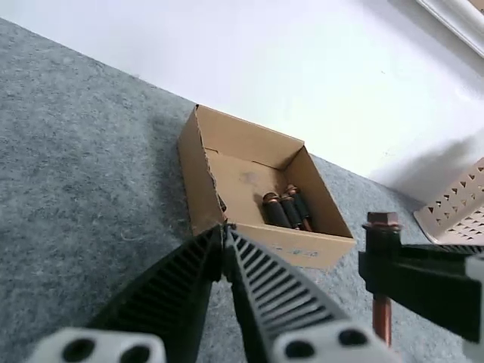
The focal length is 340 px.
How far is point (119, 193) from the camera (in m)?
0.285
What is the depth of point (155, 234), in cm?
27.6
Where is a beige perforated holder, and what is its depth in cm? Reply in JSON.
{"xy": [452, 219], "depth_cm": 54.0}
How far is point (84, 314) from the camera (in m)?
0.207
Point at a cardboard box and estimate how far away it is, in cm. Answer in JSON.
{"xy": [237, 159], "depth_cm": 41.5}
